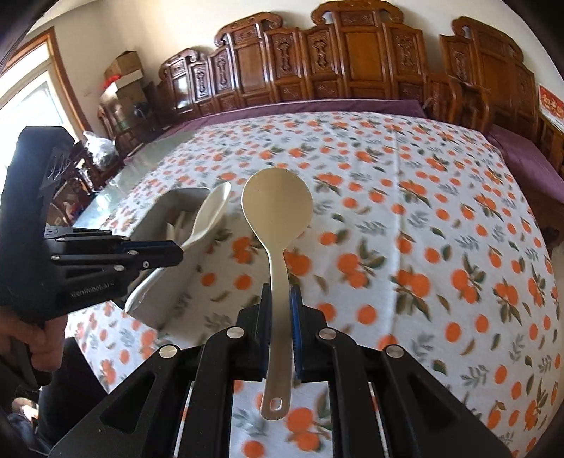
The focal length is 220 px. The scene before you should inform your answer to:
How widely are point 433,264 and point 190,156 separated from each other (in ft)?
2.09

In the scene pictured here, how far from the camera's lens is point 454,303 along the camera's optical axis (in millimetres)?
166

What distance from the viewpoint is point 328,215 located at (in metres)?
0.29

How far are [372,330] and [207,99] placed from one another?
1.77 meters

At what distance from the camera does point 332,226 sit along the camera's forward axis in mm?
274

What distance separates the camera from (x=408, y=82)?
0.78m

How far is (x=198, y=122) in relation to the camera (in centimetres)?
134.3

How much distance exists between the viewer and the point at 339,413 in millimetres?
43

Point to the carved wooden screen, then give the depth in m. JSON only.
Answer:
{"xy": [352, 59], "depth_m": 0.836}

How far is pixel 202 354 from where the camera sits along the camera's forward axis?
0.06m

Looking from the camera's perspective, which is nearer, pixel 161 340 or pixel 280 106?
pixel 161 340

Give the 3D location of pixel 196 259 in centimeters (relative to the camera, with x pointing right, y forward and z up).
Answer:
(-11.5, 27.9, -2.9)

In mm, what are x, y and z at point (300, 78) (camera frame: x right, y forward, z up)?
(117, 1027, 944)

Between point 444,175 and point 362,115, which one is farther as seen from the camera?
point 362,115

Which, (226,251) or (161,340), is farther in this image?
(226,251)

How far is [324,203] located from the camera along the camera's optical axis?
30.5 centimetres

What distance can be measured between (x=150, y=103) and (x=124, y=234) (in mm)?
1890

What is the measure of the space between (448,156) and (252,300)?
17.57 inches
